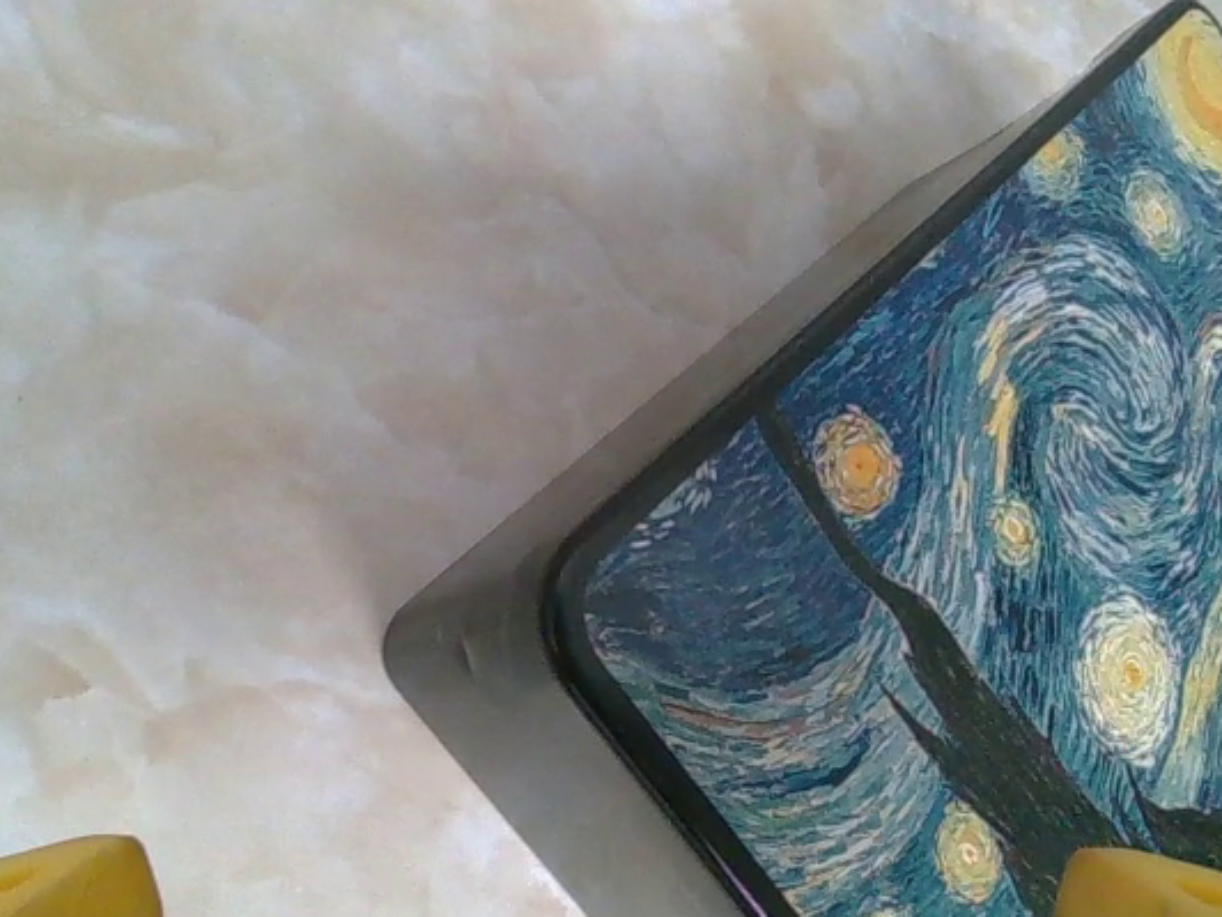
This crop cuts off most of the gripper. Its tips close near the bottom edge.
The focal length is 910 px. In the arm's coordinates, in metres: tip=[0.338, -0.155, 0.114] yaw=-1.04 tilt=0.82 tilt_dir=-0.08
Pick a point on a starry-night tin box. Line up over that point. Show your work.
Starry-night tin box: at (947, 591)
Going straight down, the gripper lands at: (341, 811)
Gap right in the image ~ 0.072 m
Gap up in the image ~ 0.038 m
Image right, in the arm's axes = (cos(yaw), sin(yaw)) = (cos(-1.04), sin(-1.04)) = (0.506, -0.862)
Image up, in the arm's axes = (-sin(yaw), cos(yaw)) = (0.862, 0.506)
Move = gap right * image right + gap up * image up = 0.072 * (0.506, -0.862) + 0.038 * (0.862, 0.506) = (0.069, -0.043) m
Goal = tip + move = (0.338, -0.155) + (0.069, -0.043) = (0.407, -0.198) m
Length of the move = sqrt(0.069**2 + (-0.043)**2) = 0.081 m
Lined up to begin with (within 0.02 m)? 0.081 >= 0.02, so no
